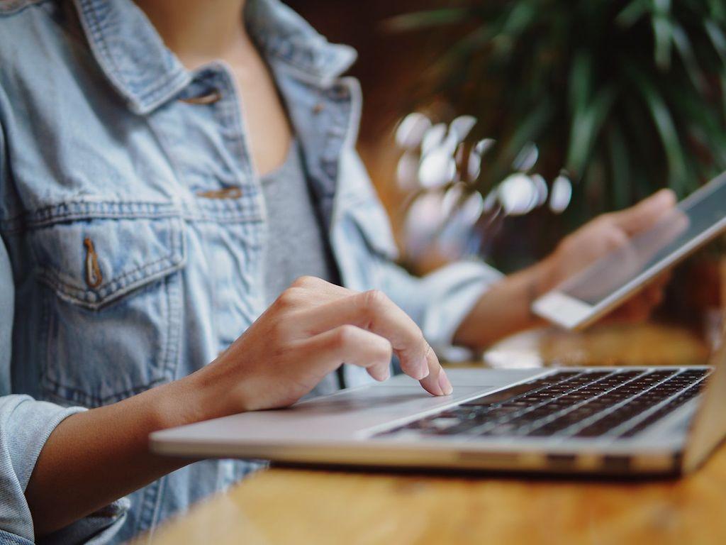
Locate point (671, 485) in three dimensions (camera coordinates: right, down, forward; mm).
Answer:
(152, 105, 330)

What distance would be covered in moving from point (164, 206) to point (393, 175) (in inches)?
48.6

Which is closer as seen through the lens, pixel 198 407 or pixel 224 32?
pixel 198 407

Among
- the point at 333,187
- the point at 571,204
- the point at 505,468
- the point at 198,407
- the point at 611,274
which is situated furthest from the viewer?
the point at 571,204

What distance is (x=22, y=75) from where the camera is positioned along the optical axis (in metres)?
0.74

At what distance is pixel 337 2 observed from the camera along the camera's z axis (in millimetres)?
2648

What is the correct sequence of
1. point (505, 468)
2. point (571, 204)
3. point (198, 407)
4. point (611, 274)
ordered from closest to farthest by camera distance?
point (505, 468) < point (198, 407) < point (611, 274) < point (571, 204)

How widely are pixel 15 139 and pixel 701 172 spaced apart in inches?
48.1

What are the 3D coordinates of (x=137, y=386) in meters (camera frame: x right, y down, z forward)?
(-0.25, 0.12, 0.73)

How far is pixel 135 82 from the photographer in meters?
0.80

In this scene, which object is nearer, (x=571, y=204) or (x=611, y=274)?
(x=611, y=274)

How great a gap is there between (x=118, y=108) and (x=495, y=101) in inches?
35.8

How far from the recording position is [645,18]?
1.33 metres

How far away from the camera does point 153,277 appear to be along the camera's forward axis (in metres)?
0.74

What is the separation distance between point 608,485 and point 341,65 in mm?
913

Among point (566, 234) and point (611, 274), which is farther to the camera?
point (566, 234)

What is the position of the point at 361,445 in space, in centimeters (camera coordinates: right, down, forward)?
(0, 9, 36)

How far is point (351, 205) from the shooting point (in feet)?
3.53

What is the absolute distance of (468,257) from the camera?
1.55 m

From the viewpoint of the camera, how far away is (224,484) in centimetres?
79

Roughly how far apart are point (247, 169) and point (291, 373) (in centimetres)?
47

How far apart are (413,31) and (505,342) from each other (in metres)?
1.06

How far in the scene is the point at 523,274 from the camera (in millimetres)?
1088
